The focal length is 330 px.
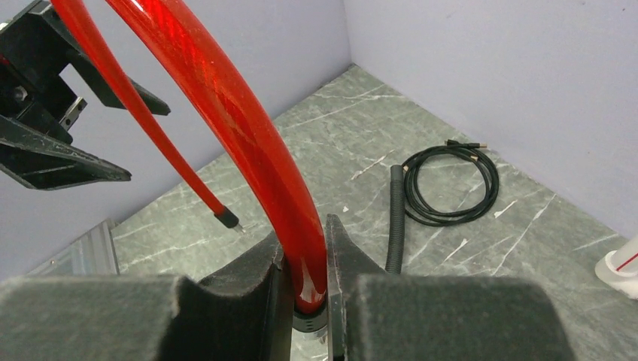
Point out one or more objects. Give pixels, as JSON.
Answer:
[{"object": "cable", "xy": [248, 143]}]

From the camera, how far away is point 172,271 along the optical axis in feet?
2.047

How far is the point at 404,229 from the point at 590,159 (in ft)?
0.892

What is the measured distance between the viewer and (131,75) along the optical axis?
1.950 ft

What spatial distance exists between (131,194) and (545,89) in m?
0.818

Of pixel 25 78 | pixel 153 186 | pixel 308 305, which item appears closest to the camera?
pixel 308 305

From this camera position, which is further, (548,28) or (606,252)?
(606,252)

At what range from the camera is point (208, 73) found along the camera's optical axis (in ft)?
0.234

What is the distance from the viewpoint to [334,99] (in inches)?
30.82

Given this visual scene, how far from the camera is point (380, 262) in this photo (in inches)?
20.80

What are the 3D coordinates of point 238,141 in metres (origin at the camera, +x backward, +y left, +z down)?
(-0.076, 0.020, -0.009)

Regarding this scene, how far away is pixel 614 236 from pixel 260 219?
56.8cm

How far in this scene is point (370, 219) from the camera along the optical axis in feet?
1.895

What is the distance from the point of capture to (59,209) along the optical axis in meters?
0.677

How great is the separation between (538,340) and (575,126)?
512 mm

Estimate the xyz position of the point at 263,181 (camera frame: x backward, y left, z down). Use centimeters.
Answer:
(-8.2, 1.5, 0.1)

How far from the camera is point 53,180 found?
0.924 ft

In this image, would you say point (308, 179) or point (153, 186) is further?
point (153, 186)
